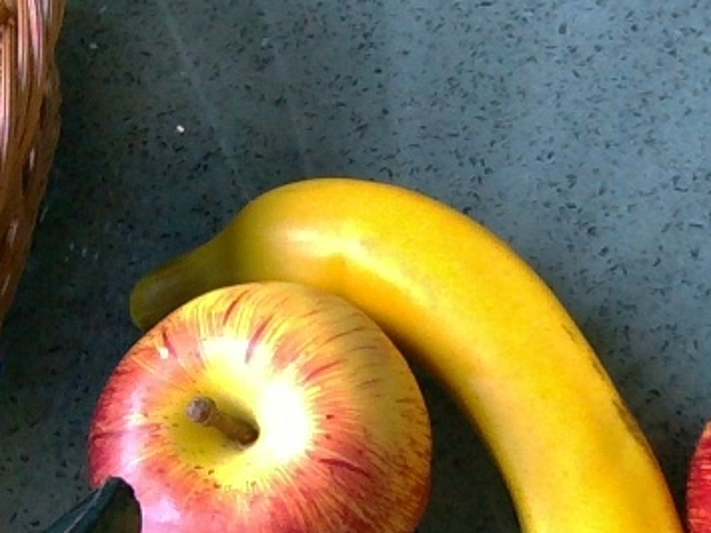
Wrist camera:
To get the banana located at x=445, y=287 sliding toward the basket apple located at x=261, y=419, which side of it do I hit, right or left, camera view?
Answer: right
If a caption for this image read 'the basket apple is on the left, the banana is on the right', would the caption contain an error?
Answer: no
